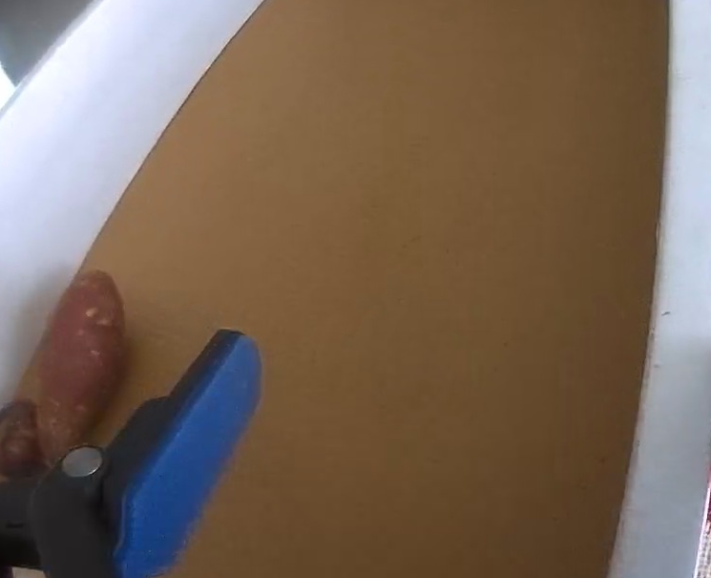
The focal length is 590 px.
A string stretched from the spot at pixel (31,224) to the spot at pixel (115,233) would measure two inches.
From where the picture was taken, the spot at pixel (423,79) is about twelve inches away.
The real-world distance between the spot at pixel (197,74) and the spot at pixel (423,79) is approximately six inches.
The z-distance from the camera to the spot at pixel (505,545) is seven inches.
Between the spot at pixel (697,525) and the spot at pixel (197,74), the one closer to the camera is the spot at pixel (697,525).
